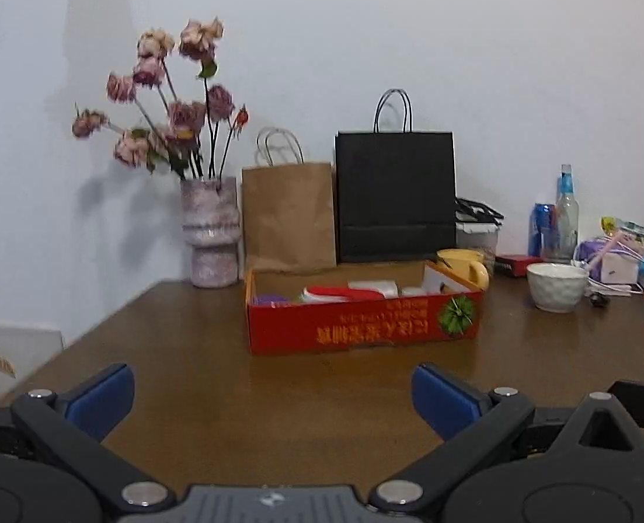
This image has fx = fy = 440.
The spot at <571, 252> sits 90.0 centimetres from the camera.
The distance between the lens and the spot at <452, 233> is 90.9 centimetres.
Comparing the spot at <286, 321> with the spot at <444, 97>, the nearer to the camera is the spot at <286, 321>.
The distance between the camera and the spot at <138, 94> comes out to 94.5 centimetres.
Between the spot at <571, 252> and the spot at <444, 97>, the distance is 47.1 centimetres.
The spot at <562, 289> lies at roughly 65.6 centimetres from the camera.
